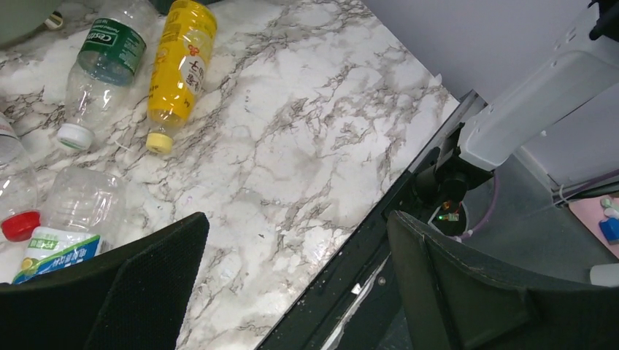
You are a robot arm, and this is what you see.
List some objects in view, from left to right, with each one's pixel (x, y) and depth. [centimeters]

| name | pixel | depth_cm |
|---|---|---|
| clear plastic bottle | [82, 207] | 31.5 |
| clear plastic bottle | [100, 79] | 37.3 |
| yellow plastic bottle | [182, 58] | 41.1 |

